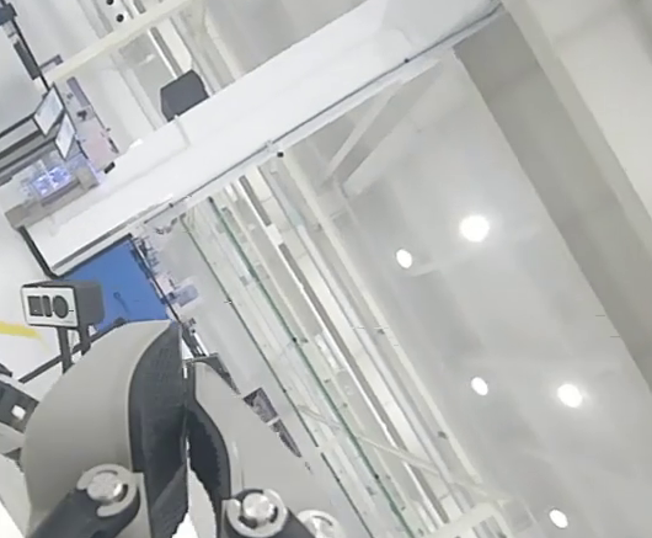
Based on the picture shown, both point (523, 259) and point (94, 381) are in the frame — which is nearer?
point (94, 381)

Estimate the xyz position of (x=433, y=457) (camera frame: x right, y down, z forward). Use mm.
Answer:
(934, 1662, 5124)

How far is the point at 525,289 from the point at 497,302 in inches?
10.12

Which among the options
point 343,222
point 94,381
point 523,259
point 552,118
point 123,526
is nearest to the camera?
point 123,526

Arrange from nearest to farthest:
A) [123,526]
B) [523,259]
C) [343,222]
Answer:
[123,526] < [523,259] < [343,222]

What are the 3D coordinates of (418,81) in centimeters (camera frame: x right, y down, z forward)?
(50.1, -107.8, 379.3)

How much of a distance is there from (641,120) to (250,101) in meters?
1.74

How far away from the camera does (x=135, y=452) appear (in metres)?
0.10

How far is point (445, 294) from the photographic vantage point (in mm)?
4441

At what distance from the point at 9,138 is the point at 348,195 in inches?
103.16

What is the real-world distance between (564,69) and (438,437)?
127.34 inches

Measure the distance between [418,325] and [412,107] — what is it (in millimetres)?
1746

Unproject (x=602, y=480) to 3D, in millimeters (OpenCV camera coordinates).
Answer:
(1764, 1402, 4047)

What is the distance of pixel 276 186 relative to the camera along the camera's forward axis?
5.24 m

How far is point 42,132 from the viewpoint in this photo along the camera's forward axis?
346.3cm

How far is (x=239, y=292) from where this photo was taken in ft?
17.34

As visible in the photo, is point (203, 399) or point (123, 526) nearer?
point (123, 526)

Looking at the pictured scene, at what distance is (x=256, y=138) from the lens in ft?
10.59

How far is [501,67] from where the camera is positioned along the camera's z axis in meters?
3.32

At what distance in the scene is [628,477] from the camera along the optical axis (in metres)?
3.85

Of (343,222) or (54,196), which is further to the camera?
(343,222)

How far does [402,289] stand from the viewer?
4.82m

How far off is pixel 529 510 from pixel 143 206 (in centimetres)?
384.9
